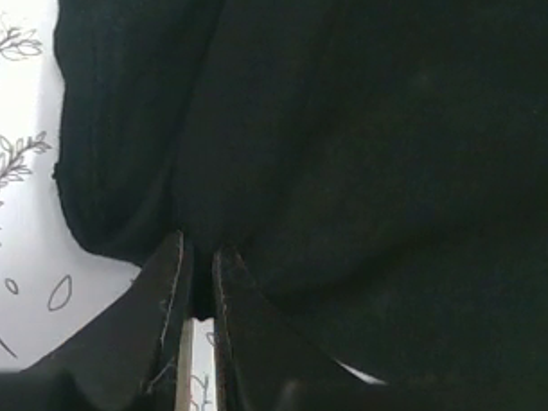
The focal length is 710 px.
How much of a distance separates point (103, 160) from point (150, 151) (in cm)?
1.1

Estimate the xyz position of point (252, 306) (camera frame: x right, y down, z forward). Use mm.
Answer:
(-3, 15, 104)

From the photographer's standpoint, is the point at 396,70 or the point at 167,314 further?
the point at 396,70

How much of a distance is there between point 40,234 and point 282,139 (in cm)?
6.0

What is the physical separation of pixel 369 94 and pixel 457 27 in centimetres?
2.8

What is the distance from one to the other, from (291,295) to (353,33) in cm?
6.6

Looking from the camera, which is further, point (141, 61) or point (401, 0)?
point (401, 0)

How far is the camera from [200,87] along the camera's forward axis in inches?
6.22

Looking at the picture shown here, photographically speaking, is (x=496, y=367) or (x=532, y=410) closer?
(x=532, y=410)

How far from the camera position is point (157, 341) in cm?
9.1

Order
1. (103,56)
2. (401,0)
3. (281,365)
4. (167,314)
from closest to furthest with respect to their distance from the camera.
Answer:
1. (281,365)
2. (167,314)
3. (103,56)
4. (401,0)

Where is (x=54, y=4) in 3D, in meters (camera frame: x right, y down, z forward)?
(-0.049, -0.045, 0.152)

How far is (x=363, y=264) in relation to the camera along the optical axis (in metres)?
0.181

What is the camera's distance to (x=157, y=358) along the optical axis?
3.52 inches

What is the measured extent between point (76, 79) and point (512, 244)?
11.8 centimetres

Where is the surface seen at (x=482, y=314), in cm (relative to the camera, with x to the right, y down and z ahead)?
(5.4, 2.8, 19.1)

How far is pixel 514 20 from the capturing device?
18.3 centimetres

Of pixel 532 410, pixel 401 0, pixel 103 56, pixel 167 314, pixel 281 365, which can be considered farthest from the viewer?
pixel 401 0

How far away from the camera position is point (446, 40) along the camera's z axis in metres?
0.182

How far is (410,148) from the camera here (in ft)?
0.599

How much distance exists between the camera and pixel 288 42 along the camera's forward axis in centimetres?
16.4

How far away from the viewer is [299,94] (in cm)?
16.8
